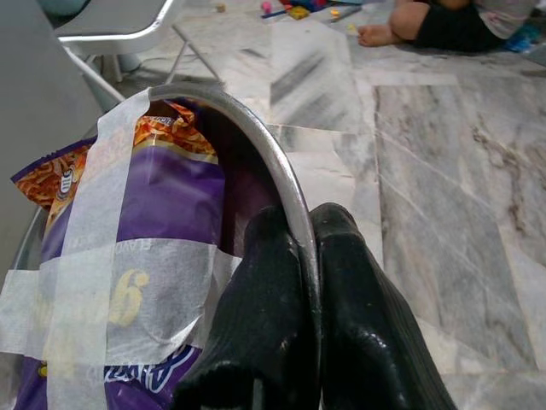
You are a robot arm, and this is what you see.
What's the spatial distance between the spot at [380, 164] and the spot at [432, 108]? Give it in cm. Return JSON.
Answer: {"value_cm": 32.2}
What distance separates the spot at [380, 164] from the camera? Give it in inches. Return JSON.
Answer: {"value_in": 40.8}
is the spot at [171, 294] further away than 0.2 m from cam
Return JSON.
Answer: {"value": false}
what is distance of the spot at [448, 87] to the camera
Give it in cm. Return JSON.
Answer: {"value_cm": 122.0}
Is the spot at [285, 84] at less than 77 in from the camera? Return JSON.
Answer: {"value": true}
